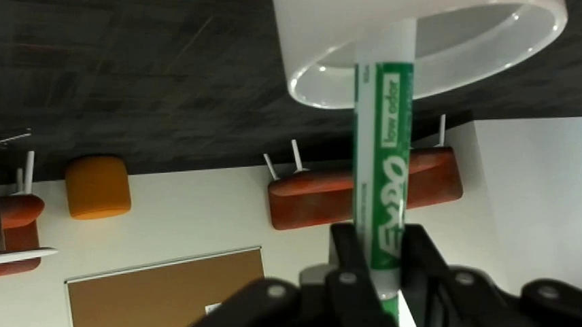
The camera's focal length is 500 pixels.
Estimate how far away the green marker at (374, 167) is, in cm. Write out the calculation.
Actual size ≈ 1.6 cm
Opposite edges: (354, 166), (408, 169)
Size in pixels = √((408 − 354)² + (169 − 166)²) = 54 px
Distance from the camera = focal length × actual size / size in pixels = 500 × 1.6 / 54 = 14.8 cm
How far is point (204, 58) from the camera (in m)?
2.27
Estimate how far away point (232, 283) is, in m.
4.54
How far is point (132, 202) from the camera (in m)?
4.25
